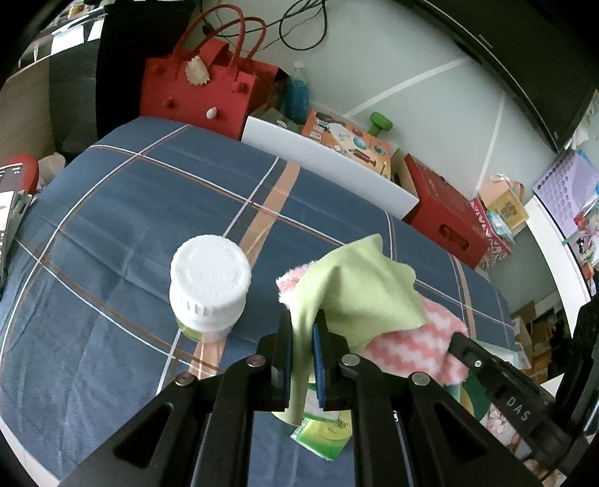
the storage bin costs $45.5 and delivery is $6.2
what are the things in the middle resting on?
they're on a table covered with a dark blue cloth with crossing white and tan stripes.

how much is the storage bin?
$45.5

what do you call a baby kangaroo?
a joey

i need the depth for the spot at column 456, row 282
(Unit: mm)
405mm

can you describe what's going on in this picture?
a black gripper is holding a light green cloth over a blue striped tablecloth, with a pink and white patterned cloth right by it. a white-lidded jar stands to the left. a red bag, some boxes and other clutter sit along the back by the wall, with a dark screen above.

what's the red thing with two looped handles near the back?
a red handbag

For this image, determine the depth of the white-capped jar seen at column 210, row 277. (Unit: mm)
126mm

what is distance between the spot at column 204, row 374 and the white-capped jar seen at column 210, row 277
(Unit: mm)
108mm

